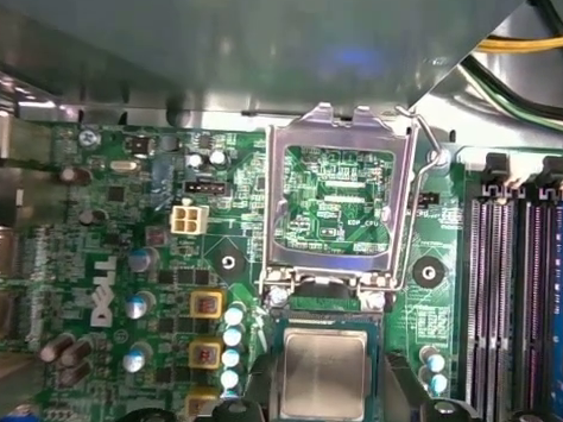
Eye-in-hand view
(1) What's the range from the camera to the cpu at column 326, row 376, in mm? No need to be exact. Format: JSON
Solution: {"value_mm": 171}
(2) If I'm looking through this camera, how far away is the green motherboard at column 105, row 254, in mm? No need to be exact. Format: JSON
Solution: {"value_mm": 182}
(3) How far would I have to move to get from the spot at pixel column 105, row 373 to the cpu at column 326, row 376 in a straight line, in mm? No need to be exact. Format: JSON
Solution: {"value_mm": 83}
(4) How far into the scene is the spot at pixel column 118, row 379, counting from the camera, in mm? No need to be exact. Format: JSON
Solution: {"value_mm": 182}
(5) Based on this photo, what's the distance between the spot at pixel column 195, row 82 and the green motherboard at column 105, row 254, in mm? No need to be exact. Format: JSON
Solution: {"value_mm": 78}
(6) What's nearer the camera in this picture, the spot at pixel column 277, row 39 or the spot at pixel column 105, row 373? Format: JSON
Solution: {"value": "spot at pixel column 277, row 39"}
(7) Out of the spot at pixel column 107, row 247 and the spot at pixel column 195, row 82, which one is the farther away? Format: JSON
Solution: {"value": "spot at pixel column 107, row 247"}
